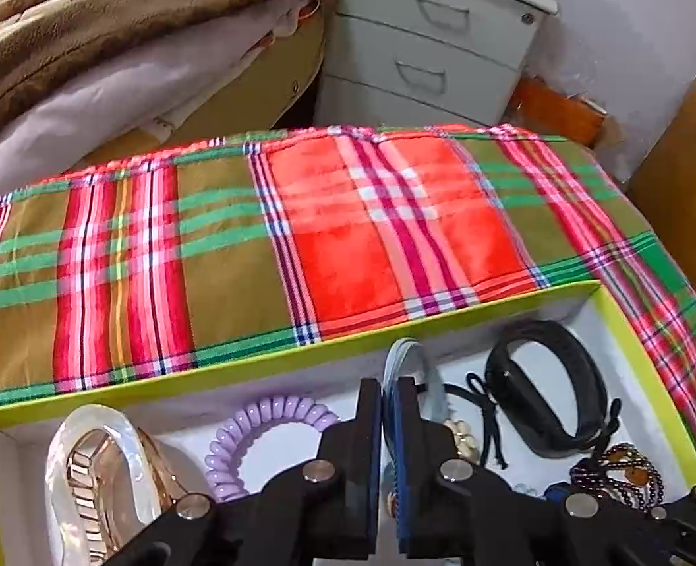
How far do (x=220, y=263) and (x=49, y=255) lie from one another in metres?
0.093

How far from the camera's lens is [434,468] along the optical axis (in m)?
0.079

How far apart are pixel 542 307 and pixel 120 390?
173mm

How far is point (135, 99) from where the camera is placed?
35.3cm

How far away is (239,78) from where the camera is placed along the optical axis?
1.771 ft

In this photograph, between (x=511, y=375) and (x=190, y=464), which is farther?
(x=511, y=375)

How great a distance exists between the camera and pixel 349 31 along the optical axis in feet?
2.234

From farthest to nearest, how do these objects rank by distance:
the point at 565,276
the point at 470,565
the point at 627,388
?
the point at 565,276 > the point at 627,388 > the point at 470,565

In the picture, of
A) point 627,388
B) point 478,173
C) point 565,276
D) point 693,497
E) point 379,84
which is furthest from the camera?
point 379,84

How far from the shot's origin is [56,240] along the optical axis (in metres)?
0.166

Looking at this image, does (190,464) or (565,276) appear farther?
(565,276)

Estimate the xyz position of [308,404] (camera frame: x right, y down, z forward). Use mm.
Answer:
(-15, 44, 143)

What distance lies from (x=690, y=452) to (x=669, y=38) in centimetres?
127.9

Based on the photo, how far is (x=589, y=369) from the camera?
161 millimetres

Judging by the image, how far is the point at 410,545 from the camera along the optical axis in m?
0.064

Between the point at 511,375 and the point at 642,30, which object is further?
the point at 642,30

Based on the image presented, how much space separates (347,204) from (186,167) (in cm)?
9.3

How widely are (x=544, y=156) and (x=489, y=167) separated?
3.04 inches

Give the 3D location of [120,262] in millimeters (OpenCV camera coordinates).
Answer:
(-105, -9, 167)

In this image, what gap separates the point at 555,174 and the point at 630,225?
7.6 cm

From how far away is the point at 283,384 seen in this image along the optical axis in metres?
0.138

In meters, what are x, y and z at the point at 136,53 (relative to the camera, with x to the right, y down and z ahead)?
(-0.231, -0.242, 0.339)

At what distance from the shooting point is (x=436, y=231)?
8.41 inches
